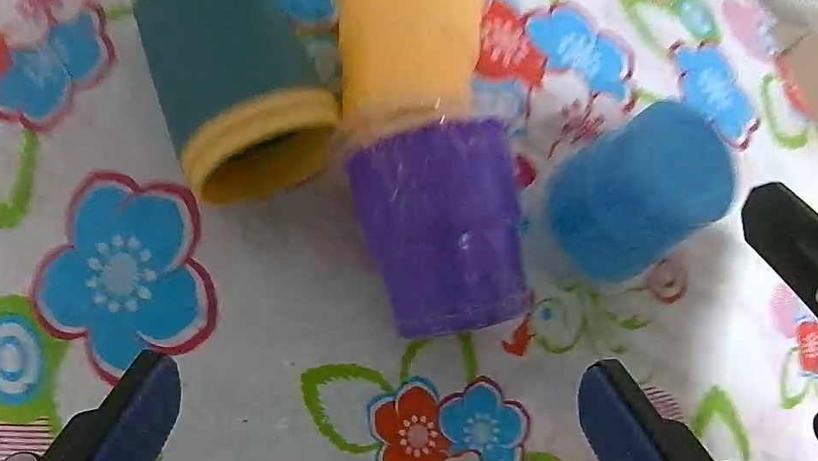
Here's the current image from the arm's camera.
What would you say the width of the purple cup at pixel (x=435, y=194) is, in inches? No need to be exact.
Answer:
The physical width of the purple cup at pixel (x=435, y=194) comes out to 2 in.
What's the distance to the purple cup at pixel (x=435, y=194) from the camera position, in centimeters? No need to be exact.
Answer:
The purple cup at pixel (x=435, y=194) sits 18 cm from the camera.
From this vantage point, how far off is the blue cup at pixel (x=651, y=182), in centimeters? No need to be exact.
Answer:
The blue cup at pixel (x=651, y=182) lies at roughly 18 cm from the camera.
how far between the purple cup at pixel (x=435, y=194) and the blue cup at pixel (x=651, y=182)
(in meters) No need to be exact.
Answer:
The distance from the purple cup at pixel (x=435, y=194) to the blue cup at pixel (x=651, y=182) is 0.08 m.
